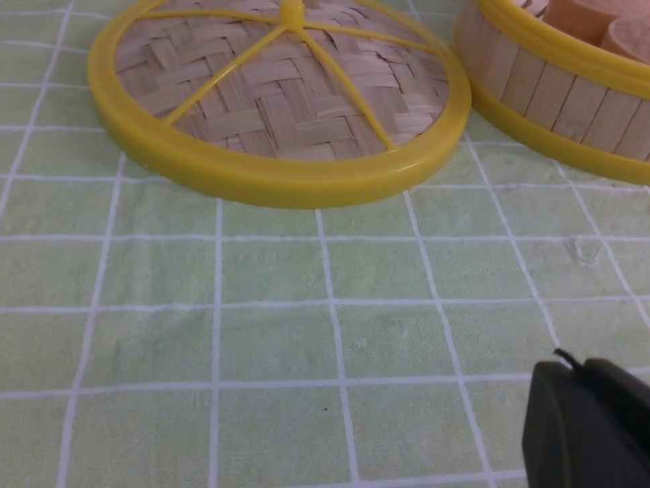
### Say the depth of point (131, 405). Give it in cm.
22.2

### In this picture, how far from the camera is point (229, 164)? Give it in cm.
29.5

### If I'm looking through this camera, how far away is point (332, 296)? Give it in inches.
10.5

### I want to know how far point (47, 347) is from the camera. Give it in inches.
9.2

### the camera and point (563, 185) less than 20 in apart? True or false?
true

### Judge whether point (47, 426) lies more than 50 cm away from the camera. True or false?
false

